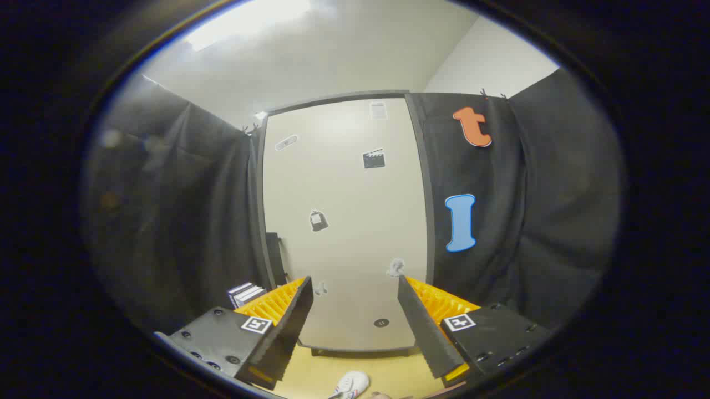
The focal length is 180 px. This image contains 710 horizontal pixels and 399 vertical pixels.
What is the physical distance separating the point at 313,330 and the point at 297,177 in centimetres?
46.7

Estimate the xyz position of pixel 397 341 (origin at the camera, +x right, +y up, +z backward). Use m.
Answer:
(0.107, -0.441, -0.371)

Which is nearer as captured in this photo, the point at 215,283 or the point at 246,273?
the point at 215,283

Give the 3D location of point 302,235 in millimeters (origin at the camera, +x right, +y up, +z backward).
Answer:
(-124, -70, -371)

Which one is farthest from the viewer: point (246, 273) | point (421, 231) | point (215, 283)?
point (246, 273)

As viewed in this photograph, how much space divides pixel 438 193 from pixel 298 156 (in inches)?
24.89

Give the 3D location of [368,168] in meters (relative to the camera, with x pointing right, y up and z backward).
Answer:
(0.016, 0.090, -0.361)

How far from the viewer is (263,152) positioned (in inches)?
15.16

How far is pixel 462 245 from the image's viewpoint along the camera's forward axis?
2.443ft

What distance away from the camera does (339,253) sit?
0.365m

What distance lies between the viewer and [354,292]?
365mm

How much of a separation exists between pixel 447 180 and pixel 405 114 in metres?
0.510

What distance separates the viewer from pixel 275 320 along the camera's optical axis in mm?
80

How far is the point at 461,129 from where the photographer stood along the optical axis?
73.9cm

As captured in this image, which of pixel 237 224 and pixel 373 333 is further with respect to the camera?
pixel 237 224

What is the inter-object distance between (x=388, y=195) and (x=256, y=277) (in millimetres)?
1018

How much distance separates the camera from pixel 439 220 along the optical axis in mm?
770

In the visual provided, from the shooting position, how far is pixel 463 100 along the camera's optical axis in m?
0.720

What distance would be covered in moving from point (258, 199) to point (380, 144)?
31.1 cm

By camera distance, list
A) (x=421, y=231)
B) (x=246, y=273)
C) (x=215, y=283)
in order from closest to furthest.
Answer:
1. (x=421, y=231)
2. (x=215, y=283)
3. (x=246, y=273)

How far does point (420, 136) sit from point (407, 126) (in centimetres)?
3.9

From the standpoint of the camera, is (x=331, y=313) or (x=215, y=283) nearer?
(x=331, y=313)

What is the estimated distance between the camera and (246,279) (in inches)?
32.38
